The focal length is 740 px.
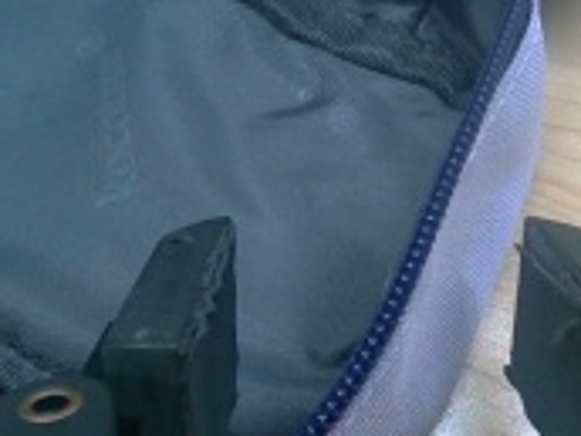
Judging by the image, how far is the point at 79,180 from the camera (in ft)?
0.47

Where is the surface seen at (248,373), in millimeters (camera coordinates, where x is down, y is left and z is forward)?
(22, 6, 105)

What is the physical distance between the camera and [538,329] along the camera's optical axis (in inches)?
3.46

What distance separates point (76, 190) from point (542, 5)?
109 millimetres

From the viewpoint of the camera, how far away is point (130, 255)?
12.9 centimetres

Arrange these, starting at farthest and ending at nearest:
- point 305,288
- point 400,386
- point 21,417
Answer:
point 305,288, point 400,386, point 21,417

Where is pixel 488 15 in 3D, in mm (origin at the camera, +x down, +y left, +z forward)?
(-38, -37, 137)

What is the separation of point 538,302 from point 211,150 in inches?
3.03

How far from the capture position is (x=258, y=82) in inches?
5.98

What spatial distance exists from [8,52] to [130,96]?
31 millimetres

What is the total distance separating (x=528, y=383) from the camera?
0.09 metres

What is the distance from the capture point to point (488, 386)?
123mm

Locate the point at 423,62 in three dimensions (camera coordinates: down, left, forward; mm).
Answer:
(-31, -27, 149)

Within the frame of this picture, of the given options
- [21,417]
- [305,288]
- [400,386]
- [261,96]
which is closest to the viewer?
[21,417]

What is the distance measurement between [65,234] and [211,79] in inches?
1.71

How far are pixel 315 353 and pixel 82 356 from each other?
35 millimetres

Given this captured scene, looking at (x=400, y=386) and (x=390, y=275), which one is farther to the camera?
(x=390, y=275)

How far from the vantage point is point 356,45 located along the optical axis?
0.15m

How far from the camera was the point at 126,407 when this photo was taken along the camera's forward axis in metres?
0.07

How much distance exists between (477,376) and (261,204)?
0.163 feet

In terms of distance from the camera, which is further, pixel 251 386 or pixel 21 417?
pixel 251 386

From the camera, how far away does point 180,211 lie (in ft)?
0.45

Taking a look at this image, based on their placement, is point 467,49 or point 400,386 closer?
point 400,386
